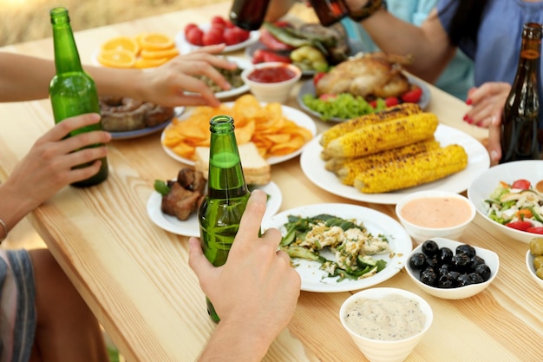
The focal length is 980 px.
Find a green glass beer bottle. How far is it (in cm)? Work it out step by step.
Position in the image: (222, 195)
Edges: (213, 320), (227, 115)
Size in pixels = sqrt((227 - 213)^2 + (320 - 115)^2) = 205 px
True size ≈ 22.7 cm
Distance from the camera = focal length * true size / size in pixels = 980 * 22.7 / 205 = 108.5 cm
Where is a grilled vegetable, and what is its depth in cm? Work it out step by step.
Position in the image: (413, 170)
Edges: (355, 187), (467, 155)
Size in pixels = sqrt((467 - 355)^2 + (187 - 155)^2) = 116 px
True size ≈ 16.0 cm
Distance from the camera = focal length * true size / size in pixels = 980 * 16.0 / 116 = 135.2 cm
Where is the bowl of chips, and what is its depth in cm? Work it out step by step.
Position in the image: (249, 126)
Edges: (162, 133), (315, 126)
Size in pixels = sqrt((315 - 162)^2 + (133 - 126)^2) = 153 px
True size ≈ 23.3 cm
Distance from the camera = focal length * true size / size in pixels = 980 * 23.3 / 153 = 149.2 cm
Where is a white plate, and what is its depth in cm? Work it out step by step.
Position in the image: (394, 197)
Edges: (307, 176), (489, 161)
Size in pixels = sqrt((489 - 307)^2 + (176 - 161)^2) = 183 px
True size ≈ 26.0 cm
Distance from the camera = focal length * true size / size in pixels = 980 * 26.0 / 183 = 139.2 cm
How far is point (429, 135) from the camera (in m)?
1.403
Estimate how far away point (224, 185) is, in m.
1.080
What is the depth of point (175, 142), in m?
1.487
